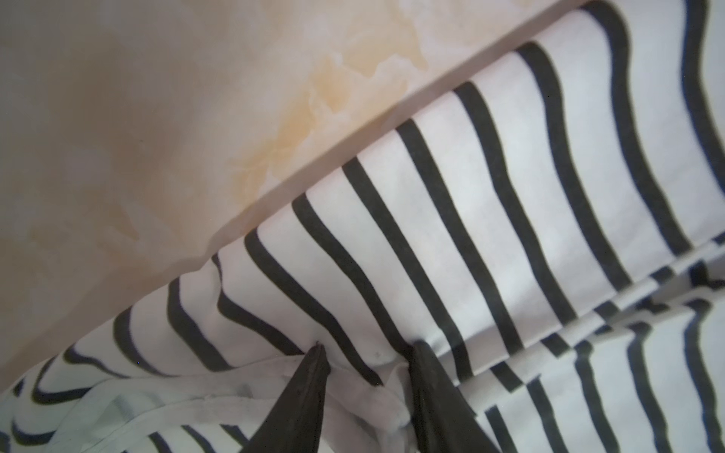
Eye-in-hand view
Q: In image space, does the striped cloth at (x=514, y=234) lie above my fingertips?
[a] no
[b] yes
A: b
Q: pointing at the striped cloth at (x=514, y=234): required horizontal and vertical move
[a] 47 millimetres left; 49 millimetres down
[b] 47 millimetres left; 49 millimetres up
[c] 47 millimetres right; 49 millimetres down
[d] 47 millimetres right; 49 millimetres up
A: d
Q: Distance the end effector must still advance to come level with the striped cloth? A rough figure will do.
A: 5 millimetres
